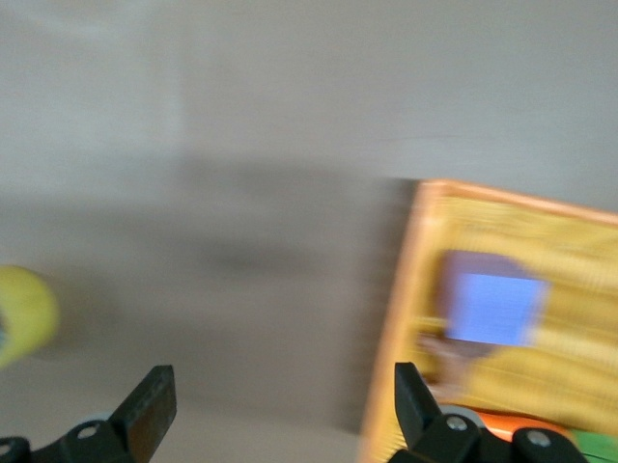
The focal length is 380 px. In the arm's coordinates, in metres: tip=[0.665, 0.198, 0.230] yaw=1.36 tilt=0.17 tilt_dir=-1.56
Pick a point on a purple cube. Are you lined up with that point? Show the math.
Purple cube: pixel (495, 309)
Where the gripper would land: (333, 259)
Gap right in the picture ≈ 0.136 m
Gap up in the picture ≈ -0.024 m
Picture right, in the arm's axes = (cos(yaw), sin(yaw)) = (cos(1.36), sin(1.36)) = (0.209, 0.978)
Picture up, in the arm's axes = (-sin(yaw), cos(yaw)) = (-0.978, 0.209)
Move = gap right × picture right + gap up × picture up = 0.136 × (0.209, 0.978) + (-0.024) × (-0.978, 0.209) = (0.052, 0.128) m
Goal = tip + move = (0.665, 0.198) + (0.052, 0.128) = (0.717, 0.326) m
Distance to move = √(0.052² + 0.128²) = 0.138 m
Lined up (within 0.02 m)? 0.138 ≥ 0.02, so no
